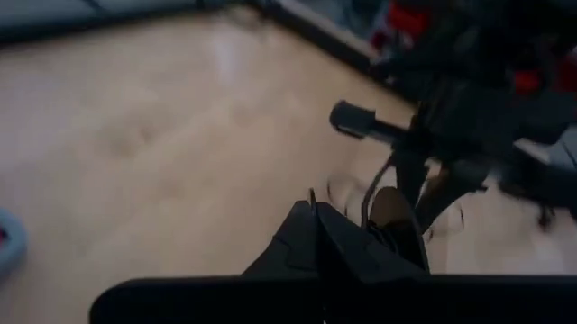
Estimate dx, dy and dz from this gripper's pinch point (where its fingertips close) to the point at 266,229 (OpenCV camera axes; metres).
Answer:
(-0.031, 0.037, 0.143)

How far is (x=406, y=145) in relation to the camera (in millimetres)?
231

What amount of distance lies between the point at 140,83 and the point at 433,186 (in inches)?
12.19

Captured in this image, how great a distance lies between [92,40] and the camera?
0.335m

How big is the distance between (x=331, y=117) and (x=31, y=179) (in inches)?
8.97

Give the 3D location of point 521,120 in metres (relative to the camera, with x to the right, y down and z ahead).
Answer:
(0.140, -0.027, 0.175)

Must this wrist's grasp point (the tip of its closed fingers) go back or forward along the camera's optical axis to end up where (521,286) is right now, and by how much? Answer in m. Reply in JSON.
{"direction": "back", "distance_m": 0.074}

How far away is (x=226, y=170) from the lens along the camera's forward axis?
0.920ft

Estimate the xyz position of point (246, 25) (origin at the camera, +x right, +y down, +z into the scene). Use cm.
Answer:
(-7.9, -25.1, 52.4)

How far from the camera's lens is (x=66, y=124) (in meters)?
0.247

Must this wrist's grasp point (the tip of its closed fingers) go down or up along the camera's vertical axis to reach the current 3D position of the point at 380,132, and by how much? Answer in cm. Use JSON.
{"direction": "up", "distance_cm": 4.5}

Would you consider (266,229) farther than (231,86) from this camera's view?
No

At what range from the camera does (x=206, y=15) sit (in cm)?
48.9

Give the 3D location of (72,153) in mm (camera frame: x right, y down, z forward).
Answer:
(-175, -9, 232)

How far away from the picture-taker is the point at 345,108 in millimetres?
240

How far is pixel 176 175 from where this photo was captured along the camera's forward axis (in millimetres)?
255

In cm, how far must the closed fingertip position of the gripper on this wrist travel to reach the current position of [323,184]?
21.0

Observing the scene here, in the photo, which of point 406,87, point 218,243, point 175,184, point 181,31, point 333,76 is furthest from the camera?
point 406,87

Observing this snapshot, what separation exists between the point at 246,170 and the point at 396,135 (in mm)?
143

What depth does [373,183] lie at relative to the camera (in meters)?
0.341

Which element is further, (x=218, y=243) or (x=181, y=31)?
(x=181, y=31)

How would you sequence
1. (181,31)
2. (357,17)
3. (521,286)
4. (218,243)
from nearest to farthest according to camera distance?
1. (521,286)
2. (218,243)
3. (181,31)
4. (357,17)

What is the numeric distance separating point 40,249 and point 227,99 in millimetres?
235

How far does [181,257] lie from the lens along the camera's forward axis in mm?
210

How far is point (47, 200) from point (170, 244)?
8.9cm

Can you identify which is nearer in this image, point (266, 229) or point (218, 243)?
point (218, 243)

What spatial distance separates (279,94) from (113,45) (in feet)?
0.693
